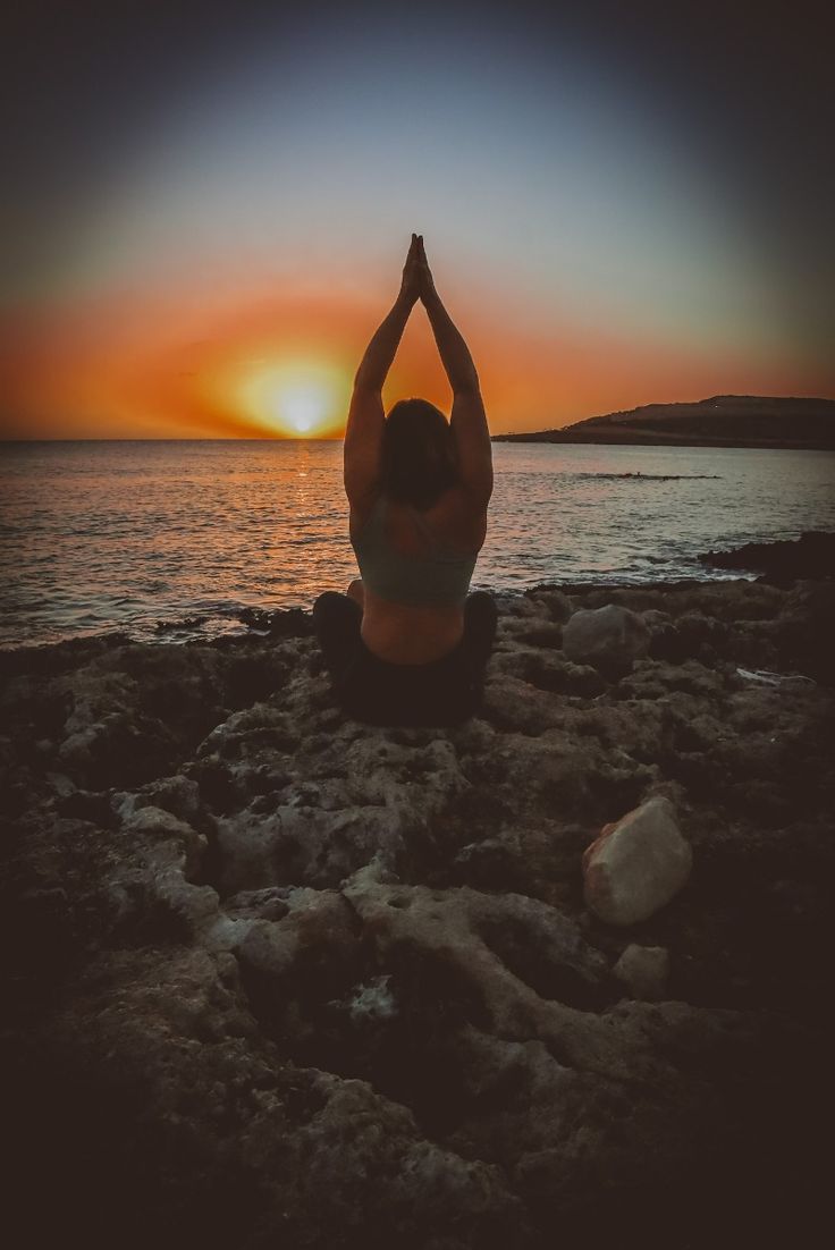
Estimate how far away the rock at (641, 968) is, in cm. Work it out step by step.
Endpoints: (640, 944), (640, 1000)
True span ≈ 20.8 cm
Span in the image = 1000 - 944 = 56 px
Focal length ≈ 610 px
Distance = focal length * true span / span in the image = 610 * 20.8 / 56 = 226.6 cm
